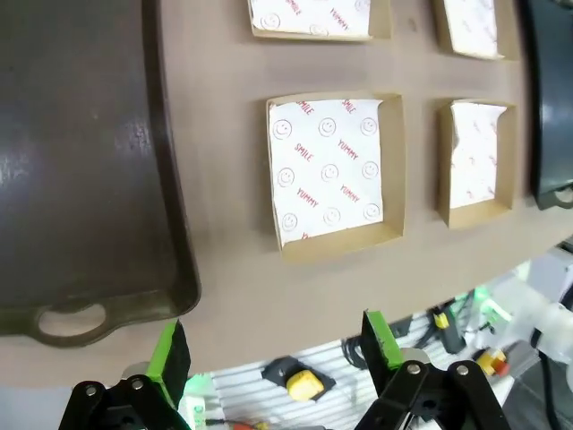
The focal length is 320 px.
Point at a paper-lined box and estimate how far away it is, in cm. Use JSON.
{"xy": [337, 143], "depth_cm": 30.3}
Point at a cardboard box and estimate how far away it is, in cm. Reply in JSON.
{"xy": [329, 245], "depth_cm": 31.8}
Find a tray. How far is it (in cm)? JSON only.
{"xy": [94, 228], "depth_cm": 25.8}
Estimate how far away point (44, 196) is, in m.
0.235
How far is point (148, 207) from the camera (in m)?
0.268
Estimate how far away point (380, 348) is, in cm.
10.4
